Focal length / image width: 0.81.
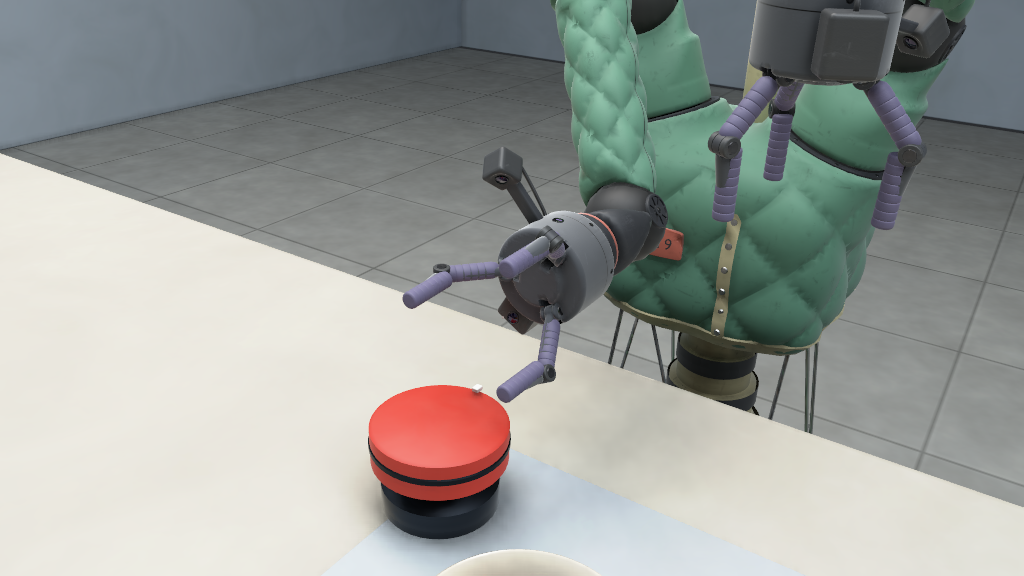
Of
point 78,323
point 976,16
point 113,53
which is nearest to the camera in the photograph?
point 78,323

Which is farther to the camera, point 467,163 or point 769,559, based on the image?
point 467,163

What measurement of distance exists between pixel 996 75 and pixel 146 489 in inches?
210.42

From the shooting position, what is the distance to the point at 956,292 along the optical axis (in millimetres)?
2875

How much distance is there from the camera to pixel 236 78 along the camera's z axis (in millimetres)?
5068

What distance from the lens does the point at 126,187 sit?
3.617m

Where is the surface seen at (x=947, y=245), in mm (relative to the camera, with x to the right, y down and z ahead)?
(1700, -166, 3255)

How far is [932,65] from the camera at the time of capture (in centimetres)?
98.8

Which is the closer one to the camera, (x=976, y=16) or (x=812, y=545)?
(x=812, y=545)

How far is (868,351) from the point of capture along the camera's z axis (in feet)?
8.180

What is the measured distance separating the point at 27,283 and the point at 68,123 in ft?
12.318

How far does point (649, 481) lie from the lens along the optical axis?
2.348ft

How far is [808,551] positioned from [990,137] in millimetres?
4869

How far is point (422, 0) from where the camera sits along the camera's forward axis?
6285mm

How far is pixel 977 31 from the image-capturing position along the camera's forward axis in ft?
15.715

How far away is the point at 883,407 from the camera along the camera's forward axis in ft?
7.302

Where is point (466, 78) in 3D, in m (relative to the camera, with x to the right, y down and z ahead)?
(-0.314, -1.446, 5.754)

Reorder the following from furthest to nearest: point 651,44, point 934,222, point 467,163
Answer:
point 467,163 → point 934,222 → point 651,44

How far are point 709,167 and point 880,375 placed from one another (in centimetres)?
156.9

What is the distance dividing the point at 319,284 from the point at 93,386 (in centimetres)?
29.7

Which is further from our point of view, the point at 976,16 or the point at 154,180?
the point at 976,16

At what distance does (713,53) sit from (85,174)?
13.036ft

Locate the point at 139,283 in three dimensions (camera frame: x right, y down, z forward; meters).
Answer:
(-0.462, -0.006, 1.034)
